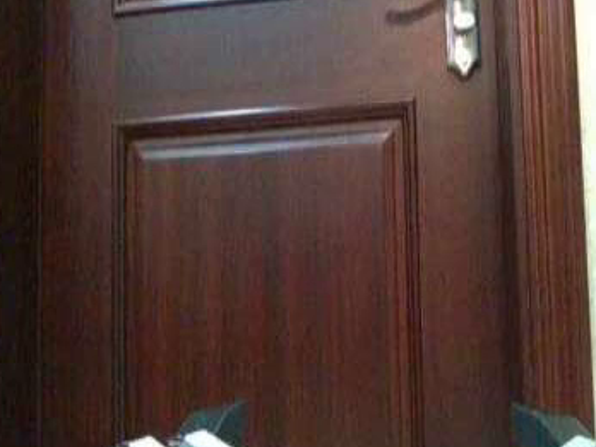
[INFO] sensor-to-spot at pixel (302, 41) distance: 0.814 metres
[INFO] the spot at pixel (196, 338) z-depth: 0.820 metres
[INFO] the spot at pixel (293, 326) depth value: 0.790 metres
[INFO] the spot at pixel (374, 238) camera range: 0.773 metres
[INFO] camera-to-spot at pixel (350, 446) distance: 0.763 metres
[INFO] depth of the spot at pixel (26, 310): 0.836 metres
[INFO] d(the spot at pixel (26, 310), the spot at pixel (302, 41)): 0.493 metres
